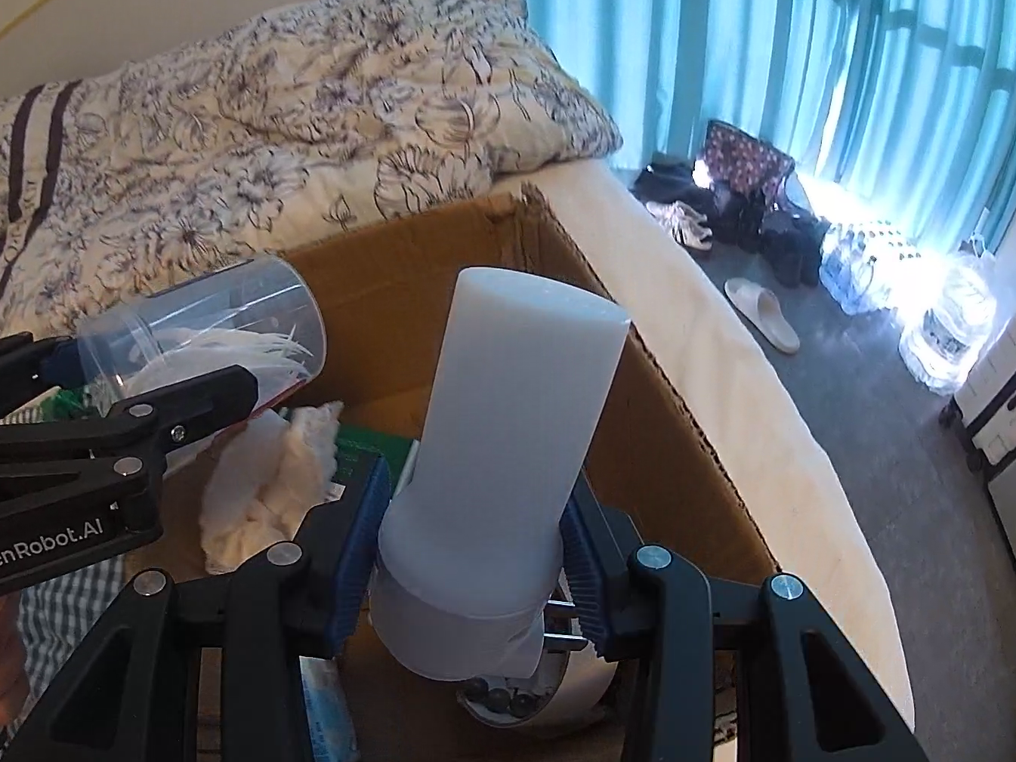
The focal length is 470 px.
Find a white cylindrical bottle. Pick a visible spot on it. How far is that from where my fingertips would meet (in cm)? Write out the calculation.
Where the fingertips would meet: at (472, 475), depth ~ 12.9 cm
White cylindrical bottle: at (470, 539), depth ~ 8.9 cm
Ahead = object depth - fingertip depth = 8.9 - 12.9 = -4.0 cm
Right of the fingertips ~ -0.1 cm
Down from the fingertips ~ 0.3 cm
Straight-line distance = sqrt(ahead**2 + right**2 + down**2) = sqrt((-4.0)**2 + (-0.1)**2 + 0.3**2) = 4.0 cm
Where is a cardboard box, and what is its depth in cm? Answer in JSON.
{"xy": [383, 284], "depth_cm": 27.8}
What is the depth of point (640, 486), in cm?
20.4
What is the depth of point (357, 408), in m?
0.349
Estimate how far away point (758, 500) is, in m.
0.268
